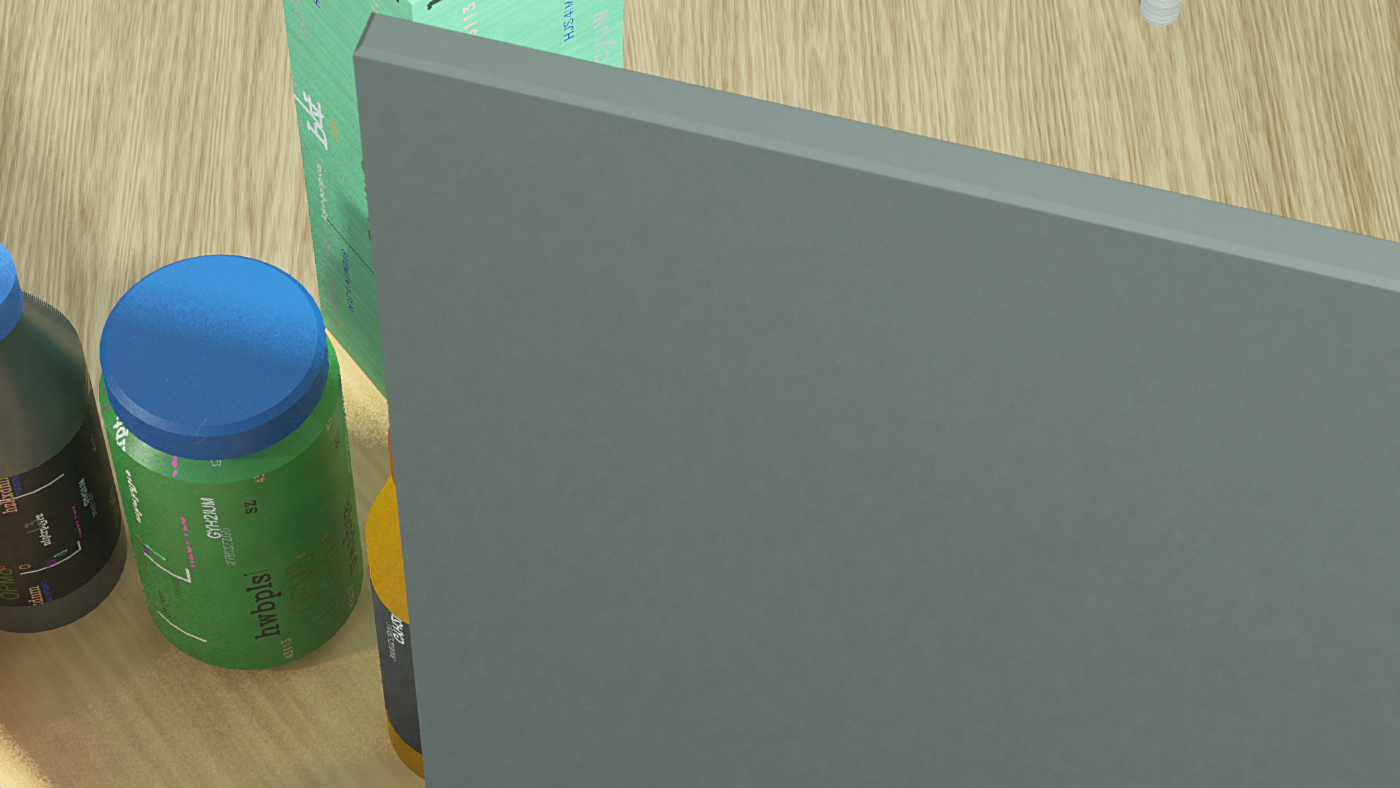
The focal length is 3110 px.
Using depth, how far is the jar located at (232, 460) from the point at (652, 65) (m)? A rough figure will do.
roughly 1.38 m
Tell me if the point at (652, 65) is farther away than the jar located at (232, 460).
yep
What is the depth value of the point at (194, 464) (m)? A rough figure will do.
roughly 0.81 m
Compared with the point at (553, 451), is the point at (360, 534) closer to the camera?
nope
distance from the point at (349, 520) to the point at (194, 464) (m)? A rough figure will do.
roughly 0.07 m
